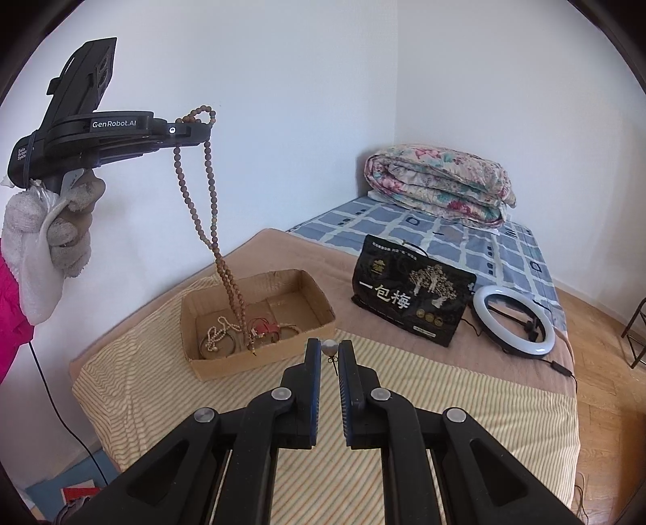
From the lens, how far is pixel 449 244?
84.5cm

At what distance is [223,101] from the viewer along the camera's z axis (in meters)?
0.475

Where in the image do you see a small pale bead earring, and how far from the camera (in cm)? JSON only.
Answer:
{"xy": [330, 347], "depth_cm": 12.5}

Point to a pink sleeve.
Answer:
(10, 307)

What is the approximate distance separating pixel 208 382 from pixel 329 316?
24.2 cm

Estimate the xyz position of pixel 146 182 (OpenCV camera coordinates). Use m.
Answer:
(-0.393, -0.216, 0.414)

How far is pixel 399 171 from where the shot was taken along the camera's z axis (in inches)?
41.99

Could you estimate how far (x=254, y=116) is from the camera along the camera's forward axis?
576 millimetres

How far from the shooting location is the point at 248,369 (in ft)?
1.249

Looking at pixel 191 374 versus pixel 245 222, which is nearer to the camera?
pixel 191 374

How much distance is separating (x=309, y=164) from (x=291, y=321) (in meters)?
0.646

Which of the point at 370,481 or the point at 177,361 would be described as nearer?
the point at 370,481

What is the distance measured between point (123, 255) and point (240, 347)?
0.350 metres

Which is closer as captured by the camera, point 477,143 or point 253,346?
point 253,346

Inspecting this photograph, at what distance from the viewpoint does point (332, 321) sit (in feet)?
1.323

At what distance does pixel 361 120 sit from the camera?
1035mm

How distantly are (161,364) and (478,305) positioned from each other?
2.200 feet

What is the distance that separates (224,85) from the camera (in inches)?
17.66

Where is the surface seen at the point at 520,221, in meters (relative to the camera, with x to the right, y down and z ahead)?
(1.250, -0.377, 1.189)
